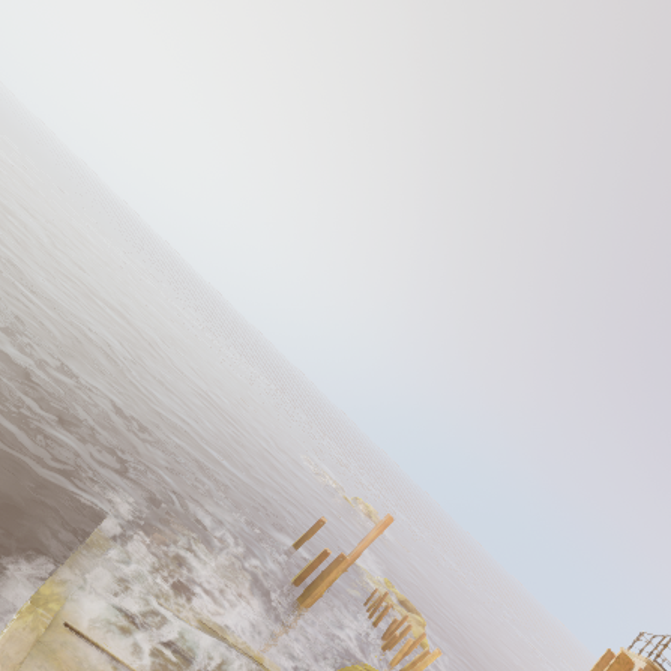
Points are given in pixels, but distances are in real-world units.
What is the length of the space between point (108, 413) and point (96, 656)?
15.9 metres

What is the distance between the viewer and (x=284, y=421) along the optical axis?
77903 millimetres

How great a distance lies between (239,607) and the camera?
1623cm

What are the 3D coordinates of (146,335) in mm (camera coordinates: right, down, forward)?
(-17621, 400, 48269)

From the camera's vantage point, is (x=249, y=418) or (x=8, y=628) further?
(x=249, y=418)

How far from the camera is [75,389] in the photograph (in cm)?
2378

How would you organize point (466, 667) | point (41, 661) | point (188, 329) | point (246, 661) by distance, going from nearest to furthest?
point (41, 661) < point (246, 661) < point (466, 667) < point (188, 329)

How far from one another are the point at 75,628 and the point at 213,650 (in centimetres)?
443

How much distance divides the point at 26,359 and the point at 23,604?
14.5 m

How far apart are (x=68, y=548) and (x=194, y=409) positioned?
81.4 ft

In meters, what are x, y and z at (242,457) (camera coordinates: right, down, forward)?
(-6.90, 9.55, 37.10)

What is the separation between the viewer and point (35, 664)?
8.66 m

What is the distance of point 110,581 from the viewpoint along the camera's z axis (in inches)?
487

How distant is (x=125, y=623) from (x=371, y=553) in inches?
1440

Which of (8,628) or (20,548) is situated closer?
(8,628)

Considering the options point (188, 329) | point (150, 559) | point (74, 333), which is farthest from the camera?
point (188, 329)

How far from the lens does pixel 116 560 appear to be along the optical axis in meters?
13.4

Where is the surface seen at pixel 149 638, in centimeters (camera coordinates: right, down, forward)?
(-440, 735, 1150)

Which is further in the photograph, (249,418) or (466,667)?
(249,418)

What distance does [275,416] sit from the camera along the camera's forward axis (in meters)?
73.7

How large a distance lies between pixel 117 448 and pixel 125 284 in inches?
1930

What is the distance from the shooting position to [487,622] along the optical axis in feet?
218

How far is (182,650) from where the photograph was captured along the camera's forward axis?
12.0m
